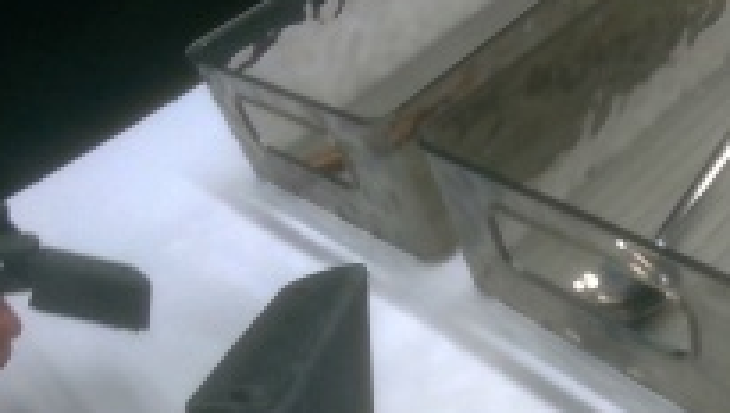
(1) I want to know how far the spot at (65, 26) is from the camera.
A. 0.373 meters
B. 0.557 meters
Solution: B.
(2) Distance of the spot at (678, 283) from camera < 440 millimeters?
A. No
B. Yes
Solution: B.
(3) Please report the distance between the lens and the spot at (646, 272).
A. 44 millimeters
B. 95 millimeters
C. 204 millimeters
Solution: C.
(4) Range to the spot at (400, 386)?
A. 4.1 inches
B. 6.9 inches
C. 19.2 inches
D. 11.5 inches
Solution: D.
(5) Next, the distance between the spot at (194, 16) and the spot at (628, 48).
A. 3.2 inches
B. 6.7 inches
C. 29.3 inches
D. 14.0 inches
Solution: D.
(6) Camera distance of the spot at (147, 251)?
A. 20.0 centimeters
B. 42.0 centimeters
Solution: B.
